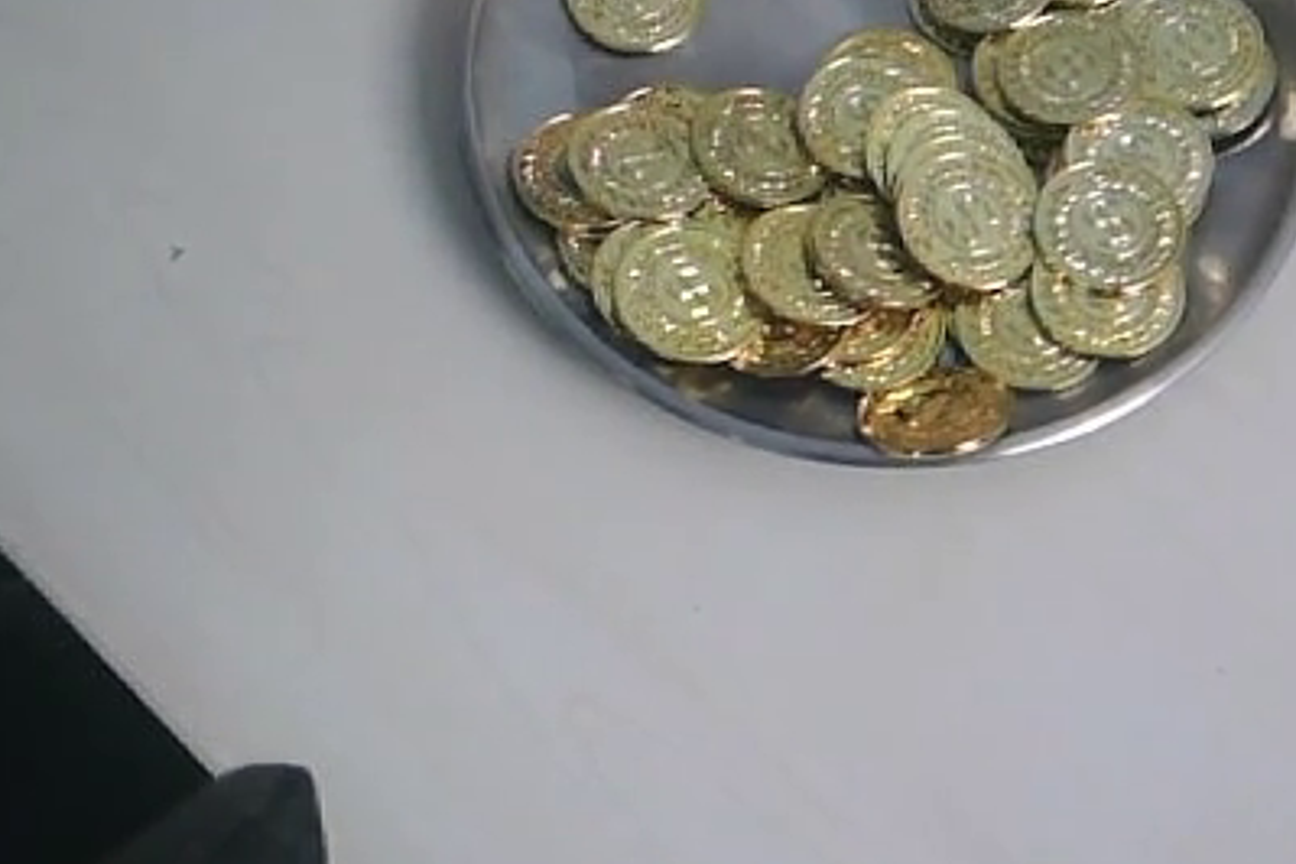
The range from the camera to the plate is 41.1 centimeters.
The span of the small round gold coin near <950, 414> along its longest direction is 3.3 centimeters.
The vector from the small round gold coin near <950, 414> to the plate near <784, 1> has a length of 12.5 centimeters.
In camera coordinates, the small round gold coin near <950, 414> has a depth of 35.7 centimeters.
